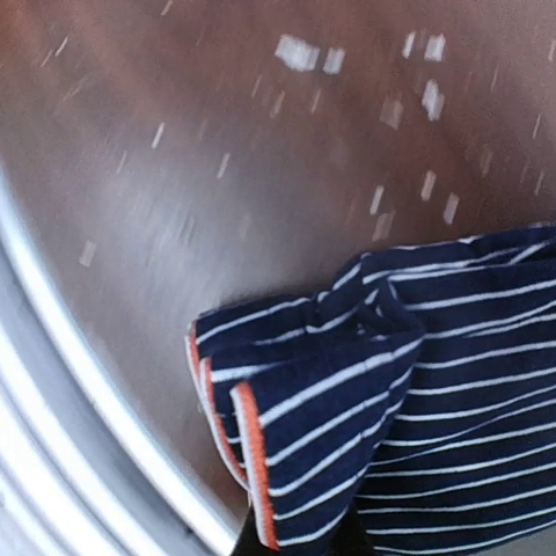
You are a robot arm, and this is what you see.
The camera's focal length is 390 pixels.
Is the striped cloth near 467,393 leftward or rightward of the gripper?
right
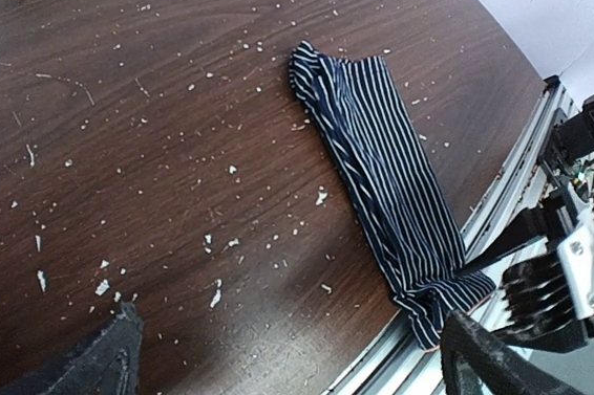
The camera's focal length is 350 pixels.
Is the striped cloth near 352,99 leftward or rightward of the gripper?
right
